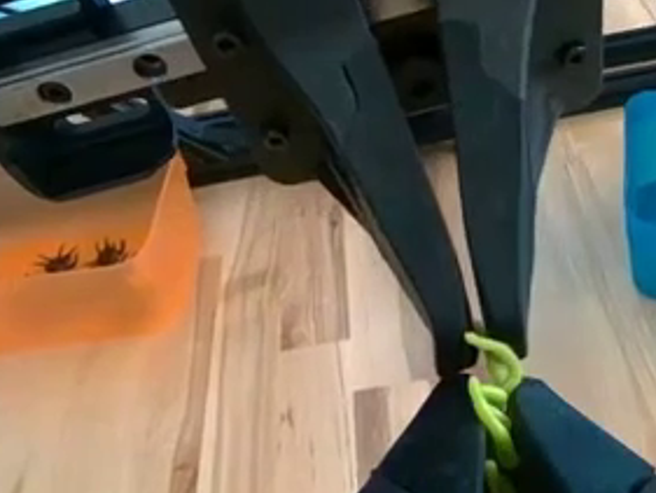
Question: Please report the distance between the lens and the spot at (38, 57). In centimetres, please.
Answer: 16.6 cm

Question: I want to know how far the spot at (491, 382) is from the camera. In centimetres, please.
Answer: 10.1 cm

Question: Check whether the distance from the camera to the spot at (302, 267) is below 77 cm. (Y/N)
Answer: Y

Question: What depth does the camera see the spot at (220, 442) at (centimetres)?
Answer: 43.1 cm

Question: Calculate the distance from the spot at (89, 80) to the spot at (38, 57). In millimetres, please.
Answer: 13 mm

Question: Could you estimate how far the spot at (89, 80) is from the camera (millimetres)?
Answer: 163 mm

